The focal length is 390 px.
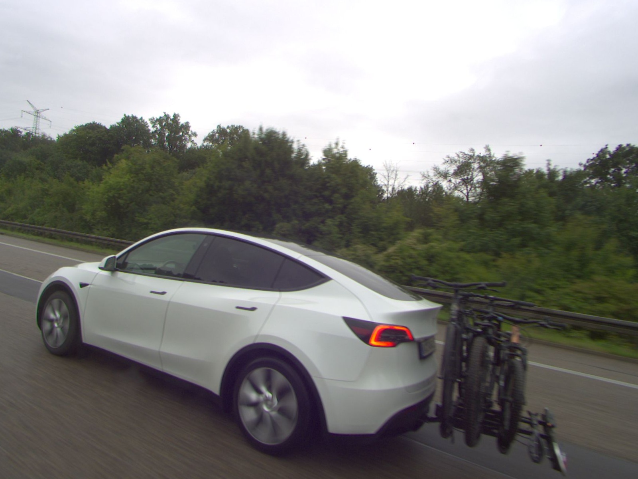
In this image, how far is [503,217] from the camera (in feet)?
62.3

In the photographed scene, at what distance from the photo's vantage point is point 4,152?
7048 cm

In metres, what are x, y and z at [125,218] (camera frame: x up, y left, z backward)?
(1.39, 13.41, -26.45)

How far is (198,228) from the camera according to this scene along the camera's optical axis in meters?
20.7

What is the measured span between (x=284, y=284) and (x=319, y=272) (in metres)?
0.29

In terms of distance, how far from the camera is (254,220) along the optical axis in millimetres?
20051

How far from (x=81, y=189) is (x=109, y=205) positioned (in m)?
7.47

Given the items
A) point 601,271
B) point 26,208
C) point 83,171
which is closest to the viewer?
point 601,271

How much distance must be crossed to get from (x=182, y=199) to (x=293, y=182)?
7.31 meters

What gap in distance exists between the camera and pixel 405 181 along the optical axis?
189ft

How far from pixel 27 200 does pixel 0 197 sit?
4436mm

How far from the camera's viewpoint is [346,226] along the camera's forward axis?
67.9 ft

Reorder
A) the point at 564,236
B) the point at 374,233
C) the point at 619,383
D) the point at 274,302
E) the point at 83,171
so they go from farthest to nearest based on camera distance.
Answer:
the point at 83,171 → the point at 374,233 → the point at 564,236 → the point at 619,383 → the point at 274,302

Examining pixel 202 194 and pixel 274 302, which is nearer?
pixel 274 302

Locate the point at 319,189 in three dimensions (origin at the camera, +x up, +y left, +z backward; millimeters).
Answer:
(2574, 21, -21401)

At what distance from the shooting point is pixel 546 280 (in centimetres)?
1508

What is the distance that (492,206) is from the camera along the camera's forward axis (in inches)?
786

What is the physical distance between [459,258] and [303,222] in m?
7.59

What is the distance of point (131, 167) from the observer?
26.6m

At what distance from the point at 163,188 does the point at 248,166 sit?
9.87 metres

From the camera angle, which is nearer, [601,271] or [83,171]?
[601,271]

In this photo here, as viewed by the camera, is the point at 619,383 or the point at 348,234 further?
the point at 348,234

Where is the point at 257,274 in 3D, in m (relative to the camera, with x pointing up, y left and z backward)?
(-0.29, 0.52, -3.29)
